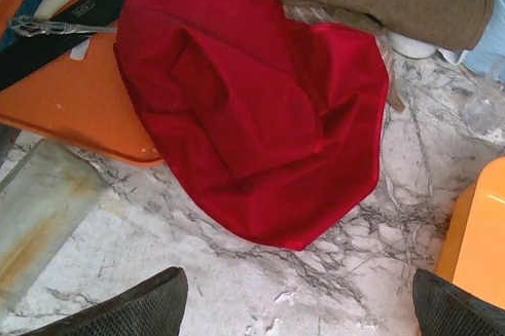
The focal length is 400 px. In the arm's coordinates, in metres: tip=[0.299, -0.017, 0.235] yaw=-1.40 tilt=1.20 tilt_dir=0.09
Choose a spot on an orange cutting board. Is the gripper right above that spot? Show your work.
Orange cutting board: at (74, 103)
Where the gripper would land: (244, 326)
Error right in the image ~ -0.176 m
Error up in the image ~ 0.212 m
Image right, in the arm's axes = (cos(yaw), sin(yaw)) = (cos(-1.40), sin(-1.40)) = (0.170, -0.985)
Image up, in the arm's axes = (-sin(yaw), cos(yaw)) = (0.985, 0.170)
Move = error right * image right + error up * image up = -0.176 * (0.170, -0.985) + 0.212 * (0.985, 0.170) = (0.179, 0.209) m
Goal = tip + move = (0.299, -0.017) + (0.179, 0.209) = (0.478, 0.192) m
Length of the move = sqrt(0.179**2 + 0.209**2) = 0.275 m
Lined up (within 0.02 m)? 0.275 >= 0.02, so no
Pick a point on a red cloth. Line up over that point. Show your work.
Red cloth: at (259, 104)
Where the gripper would land: (244, 326)
Error right in the image ~ 0.001 m
Error up in the image ~ 0.187 m
Image right, in the arm's axes = (cos(yaw), sin(yaw)) = (cos(-1.40), sin(-1.40)) = (0.170, -0.985)
Image up, in the arm's axes = (-sin(yaw), cos(yaw)) = (0.985, 0.170)
Move = error right * image right + error up * image up = 0.001 * (0.170, -0.985) + 0.187 * (0.985, 0.170) = (0.184, 0.031) m
Goal = tip + move = (0.299, -0.017) + (0.184, 0.031) = (0.483, 0.014) m
Length of the move = sqrt(0.184**2 + 0.031**2) = 0.187 m
Lined up to begin with (within 0.02 m)? 0.187 >= 0.02, so no
